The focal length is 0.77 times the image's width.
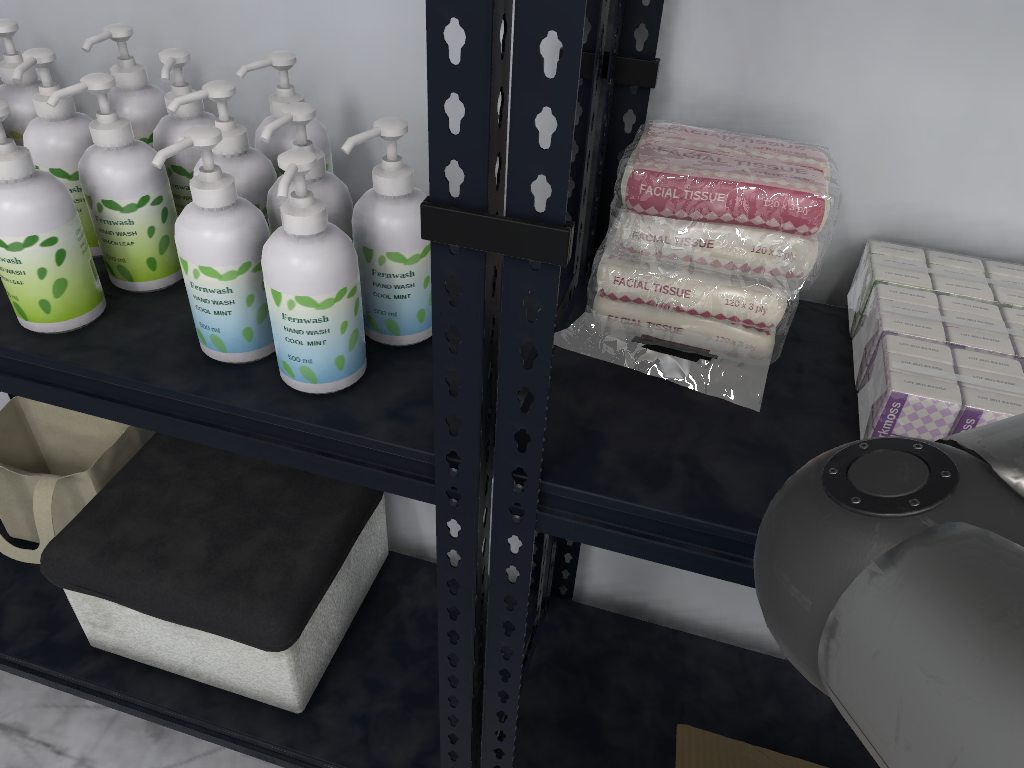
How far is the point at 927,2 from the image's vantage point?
25.92 inches

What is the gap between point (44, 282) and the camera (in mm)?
673

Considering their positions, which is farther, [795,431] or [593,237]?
[593,237]

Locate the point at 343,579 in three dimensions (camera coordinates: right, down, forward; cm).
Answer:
(-23.1, 26.8, 109.1)

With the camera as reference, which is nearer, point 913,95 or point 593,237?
point 913,95

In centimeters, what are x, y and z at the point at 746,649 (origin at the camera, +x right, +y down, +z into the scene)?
(34.2, 38.7, 116.2)

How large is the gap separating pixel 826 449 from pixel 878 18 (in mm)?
369

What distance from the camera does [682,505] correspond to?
1.906 ft

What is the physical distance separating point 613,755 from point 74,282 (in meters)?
0.836

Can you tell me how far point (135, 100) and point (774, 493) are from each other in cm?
71.7

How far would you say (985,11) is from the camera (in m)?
0.651

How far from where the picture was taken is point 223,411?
2.143 ft

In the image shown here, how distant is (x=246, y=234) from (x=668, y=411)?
0.368m

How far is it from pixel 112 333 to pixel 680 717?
0.847m

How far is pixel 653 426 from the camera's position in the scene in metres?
0.648

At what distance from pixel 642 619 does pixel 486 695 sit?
0.509 m

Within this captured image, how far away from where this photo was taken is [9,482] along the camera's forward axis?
1.179 m

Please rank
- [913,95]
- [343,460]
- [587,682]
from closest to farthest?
[343,460] < [913,95] < [587,682]

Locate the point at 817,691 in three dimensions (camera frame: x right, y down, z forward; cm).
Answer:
(42.7, 43.0, 111.4)

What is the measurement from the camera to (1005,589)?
197 mm

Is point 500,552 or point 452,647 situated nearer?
point 500,552

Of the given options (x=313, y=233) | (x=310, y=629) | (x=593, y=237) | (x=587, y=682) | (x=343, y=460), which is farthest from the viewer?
(x=587, y=682)

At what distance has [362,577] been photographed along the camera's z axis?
3.827ft
